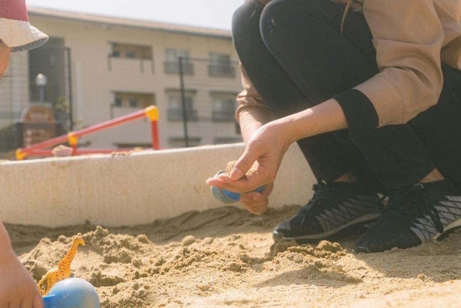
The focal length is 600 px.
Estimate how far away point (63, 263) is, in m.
1.338
